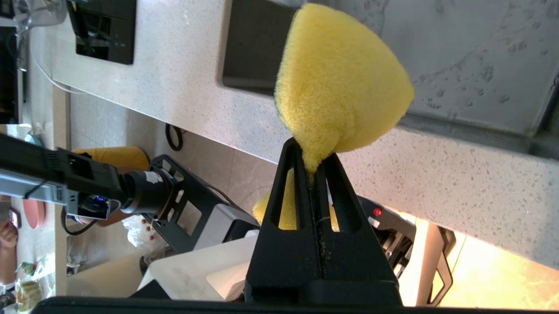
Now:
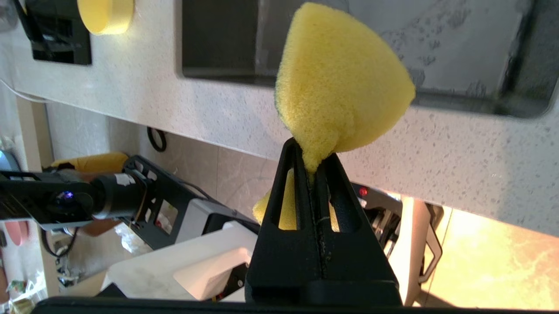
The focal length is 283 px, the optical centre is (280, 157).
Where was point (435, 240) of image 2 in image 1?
[446, 269]
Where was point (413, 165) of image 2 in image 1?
[449, 196]
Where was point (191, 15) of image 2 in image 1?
[237, 28]
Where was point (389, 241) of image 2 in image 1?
[398, 265]
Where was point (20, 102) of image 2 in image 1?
[55, 91]
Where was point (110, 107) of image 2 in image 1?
[145, 106]
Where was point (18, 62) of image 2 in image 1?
[60, 54]
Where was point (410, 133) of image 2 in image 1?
[449, 164]
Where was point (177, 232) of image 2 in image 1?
[199, 234]
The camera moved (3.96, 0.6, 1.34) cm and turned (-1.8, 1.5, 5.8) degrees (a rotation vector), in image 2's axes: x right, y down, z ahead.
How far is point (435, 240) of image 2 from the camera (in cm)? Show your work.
Match in image 1: (446, 269)
Lens distortion: small
With the camera's turn undone = (446, 269) rotated by (1.8, -1.5, -5.8) degrees = (444, 241)
Parallax in x = 444 − 435 = 9 px, too small to triangulate
Estimated depth ≈ 91.6 cm
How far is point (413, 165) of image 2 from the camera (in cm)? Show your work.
Match in image 1: (449, 196)
Lens distortion: small
With the camera's turn undone = (449, 196) rotated by (1.8, -1.5, -5.8) degrees = (441, 170)
Parallax in x = 441 − 413 = 28 px
Pixels from centre = 441 − 280 = 161 px
Depth = (focal length × move right − pixels from centre × move ahead) / parallax = (283 × 3.96 − 161 × 1.34) / 28 = (1120.68 − 215.74) / 28 = 904.94 / 28 = 32.3 cm
